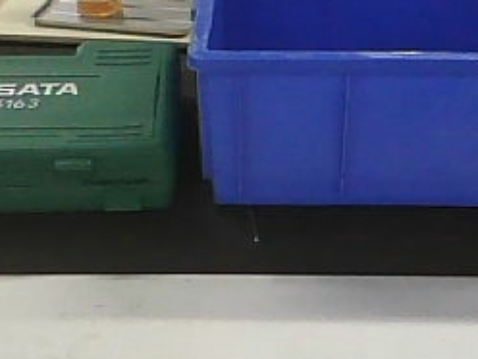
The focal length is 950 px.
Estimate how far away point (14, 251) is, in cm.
92.2
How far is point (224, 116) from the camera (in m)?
0.90
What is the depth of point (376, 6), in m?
1.18
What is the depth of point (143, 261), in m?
0.92
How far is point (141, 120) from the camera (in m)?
0.96
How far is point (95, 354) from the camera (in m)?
0.82
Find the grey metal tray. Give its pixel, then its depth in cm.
(143, 10), 138.7 cm
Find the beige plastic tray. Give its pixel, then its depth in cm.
(14, 14), 138.0 cm
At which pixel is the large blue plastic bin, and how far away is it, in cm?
(355, 74), 86.3 cm
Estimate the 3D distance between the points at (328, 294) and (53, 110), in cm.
33.8
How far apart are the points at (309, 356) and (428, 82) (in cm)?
26.8
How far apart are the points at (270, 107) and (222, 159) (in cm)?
7.4
